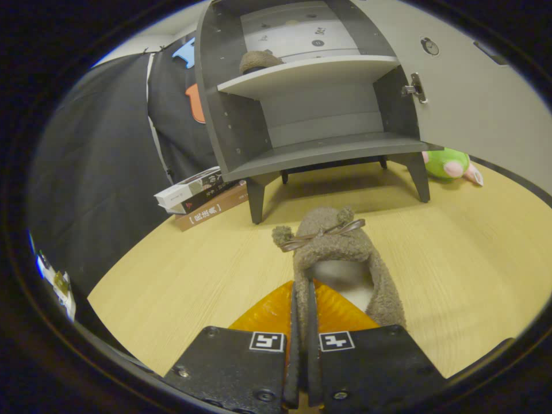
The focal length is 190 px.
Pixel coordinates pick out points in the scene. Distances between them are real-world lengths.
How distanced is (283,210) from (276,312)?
326mm

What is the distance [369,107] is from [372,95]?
51mm

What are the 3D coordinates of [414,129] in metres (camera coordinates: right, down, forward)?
(0.252, -0.172, 0.243)

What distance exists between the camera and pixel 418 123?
0.705 ft

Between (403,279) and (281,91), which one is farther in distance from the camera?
(281,91)

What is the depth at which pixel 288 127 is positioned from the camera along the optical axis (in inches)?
19.71

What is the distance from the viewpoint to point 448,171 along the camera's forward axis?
0.269 metres

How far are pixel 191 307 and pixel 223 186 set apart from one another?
0.407 m

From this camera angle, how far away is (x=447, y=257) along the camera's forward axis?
147mm

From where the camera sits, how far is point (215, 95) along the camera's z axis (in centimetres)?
27.6

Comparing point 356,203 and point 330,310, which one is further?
point 356,203

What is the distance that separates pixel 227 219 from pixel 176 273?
209 millimetres

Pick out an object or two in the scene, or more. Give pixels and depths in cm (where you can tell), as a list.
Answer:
- shoe cabinet (306, 115): 46.7 cm
- table (472, 259)
- green plush toy (450, 164): 26.0 cm
- fuzzy brown slipper (338, 253)

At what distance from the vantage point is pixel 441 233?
189 millimetres

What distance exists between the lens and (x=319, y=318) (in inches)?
3.46

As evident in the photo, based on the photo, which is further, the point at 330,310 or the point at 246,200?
the point at 246,200

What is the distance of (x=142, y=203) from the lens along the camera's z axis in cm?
75.9

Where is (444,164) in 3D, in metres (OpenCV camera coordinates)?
(0.377, -0.117, 0.275)
